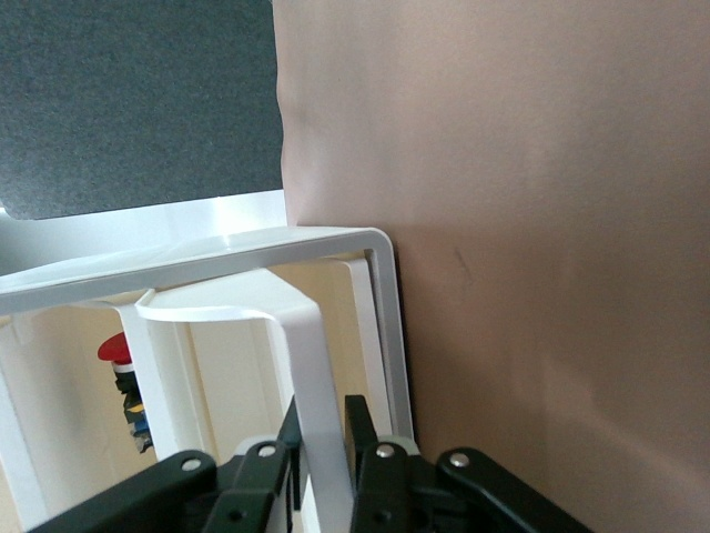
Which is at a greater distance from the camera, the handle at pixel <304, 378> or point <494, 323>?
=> point <494, 323>
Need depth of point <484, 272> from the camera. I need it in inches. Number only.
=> 7.2
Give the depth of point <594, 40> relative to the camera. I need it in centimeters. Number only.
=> 11.2
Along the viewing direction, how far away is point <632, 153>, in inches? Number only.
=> 4.2
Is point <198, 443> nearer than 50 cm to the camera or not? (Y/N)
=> Y.
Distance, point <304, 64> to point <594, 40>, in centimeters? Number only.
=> 36.3
